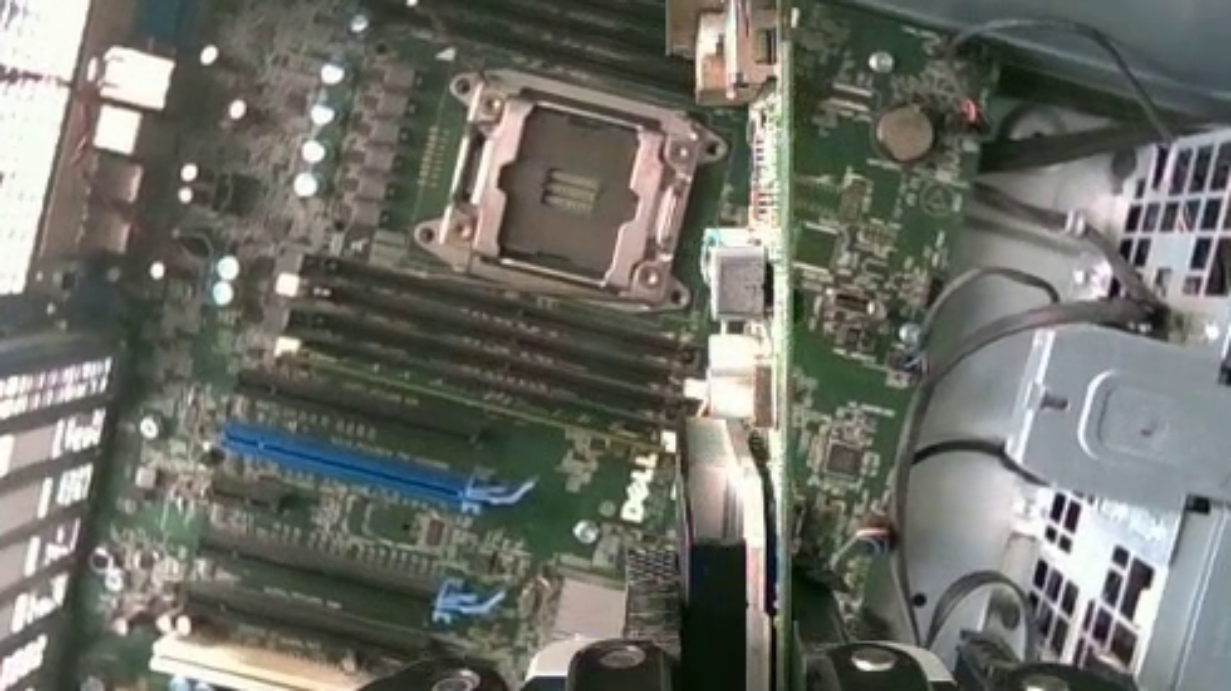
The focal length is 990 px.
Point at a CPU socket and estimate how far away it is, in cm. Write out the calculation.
Location: (571, 187)
Edge pixels: (459, 166), (681, 219)
Size in the image = √((681 - 459)² + (219 - 166)²) = 228 px
True size ≈ 8.3 cm
Distance from the camera = focal length × true size / size in the image = 990 × 8.3 / 228 = 36.0 cm
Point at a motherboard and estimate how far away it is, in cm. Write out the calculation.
Location: (443, 207)
Edge pixels: (123, 264), (899, 431)
Size in the image = √((899 - 123)² + (431 - 264)²) = 794 px
True size ≈ 29.0 cm
Distance from the camera = focal length × true size / size in the image = 990 × 29.0 / 794 = 36.2 cm
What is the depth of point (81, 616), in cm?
36.4
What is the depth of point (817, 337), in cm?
36.7
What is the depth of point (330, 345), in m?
0.356
